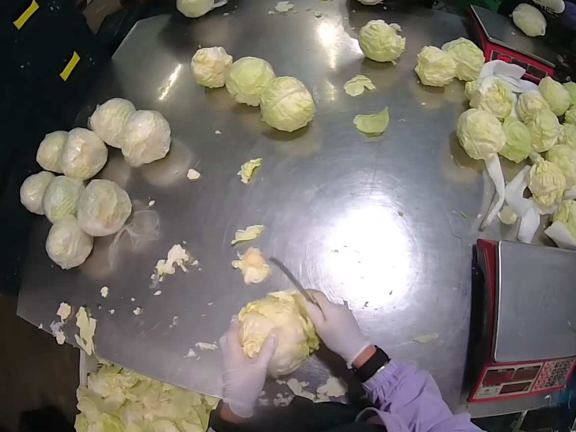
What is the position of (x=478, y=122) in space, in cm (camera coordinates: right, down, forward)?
(41.6, -21.0, 54.0)

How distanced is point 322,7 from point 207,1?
0.414 metres

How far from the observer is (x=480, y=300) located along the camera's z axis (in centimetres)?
50.5

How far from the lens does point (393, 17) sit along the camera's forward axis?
0.916m

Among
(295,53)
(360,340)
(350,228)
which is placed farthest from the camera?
(295,53)

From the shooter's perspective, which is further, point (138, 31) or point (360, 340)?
point (138, 31)

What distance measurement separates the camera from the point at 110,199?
587mm

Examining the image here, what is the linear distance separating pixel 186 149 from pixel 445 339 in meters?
0.749

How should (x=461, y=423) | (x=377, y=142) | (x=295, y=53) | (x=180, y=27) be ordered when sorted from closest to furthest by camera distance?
1. (x=461, y=423)
2. (x=377, y=142)
3. (x=295, y=53)
4. (x=180, y=27)

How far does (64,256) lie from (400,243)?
76.2 cm

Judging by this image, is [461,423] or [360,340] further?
[360,340]

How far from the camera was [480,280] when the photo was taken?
523 millimetres

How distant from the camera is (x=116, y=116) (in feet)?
2.192

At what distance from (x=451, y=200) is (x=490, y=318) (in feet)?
0.909

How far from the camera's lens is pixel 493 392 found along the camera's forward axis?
407 mm

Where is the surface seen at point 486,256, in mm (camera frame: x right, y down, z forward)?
(384, 72, 487)

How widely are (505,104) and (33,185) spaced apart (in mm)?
1293

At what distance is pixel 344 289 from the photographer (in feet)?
1.837

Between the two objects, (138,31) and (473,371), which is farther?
(138,31)

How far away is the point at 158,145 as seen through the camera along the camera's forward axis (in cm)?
67.2

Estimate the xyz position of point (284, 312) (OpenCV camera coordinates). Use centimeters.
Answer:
(-0.5, 15.2, 46.1)

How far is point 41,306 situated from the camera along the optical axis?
0.618 m

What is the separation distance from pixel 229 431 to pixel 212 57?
2.697ft
